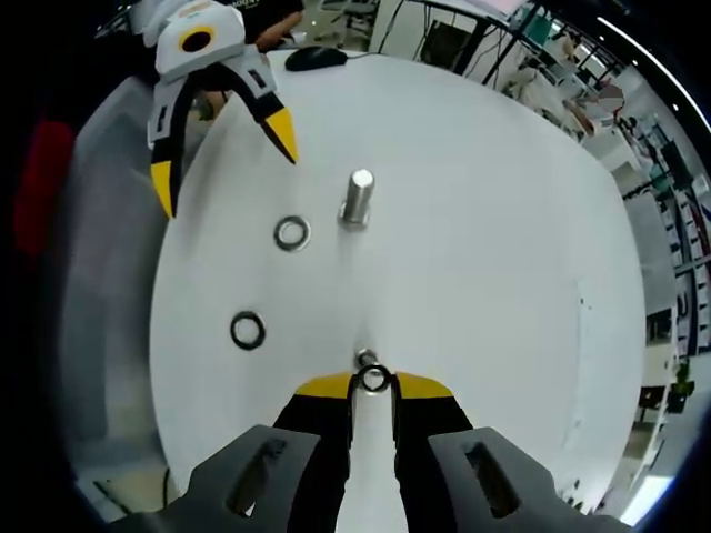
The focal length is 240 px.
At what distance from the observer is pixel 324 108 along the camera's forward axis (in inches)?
10.38

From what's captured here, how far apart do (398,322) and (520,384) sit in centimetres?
17.9

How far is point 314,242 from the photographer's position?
0.217 meters

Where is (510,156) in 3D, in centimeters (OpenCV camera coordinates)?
(24.0, -19.0, 29.7)

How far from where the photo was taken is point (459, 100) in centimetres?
31.6

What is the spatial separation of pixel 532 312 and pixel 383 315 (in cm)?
19.4

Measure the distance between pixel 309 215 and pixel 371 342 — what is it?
5.25 inches

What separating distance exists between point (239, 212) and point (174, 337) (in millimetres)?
146

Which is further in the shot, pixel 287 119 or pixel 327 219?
pixel 327 219

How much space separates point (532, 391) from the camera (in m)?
0.213

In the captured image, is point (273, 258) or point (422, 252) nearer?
point (273, 258)

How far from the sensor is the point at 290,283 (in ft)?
0.672

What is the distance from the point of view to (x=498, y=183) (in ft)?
0.899

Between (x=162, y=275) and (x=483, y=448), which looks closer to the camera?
(x=483, y=448)

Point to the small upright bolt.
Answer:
[366, 359]

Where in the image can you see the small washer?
(374, 380)

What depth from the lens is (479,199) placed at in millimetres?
260

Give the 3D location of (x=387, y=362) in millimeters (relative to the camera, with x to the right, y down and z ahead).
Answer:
(21, 81, 200)

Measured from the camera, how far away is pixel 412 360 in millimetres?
204
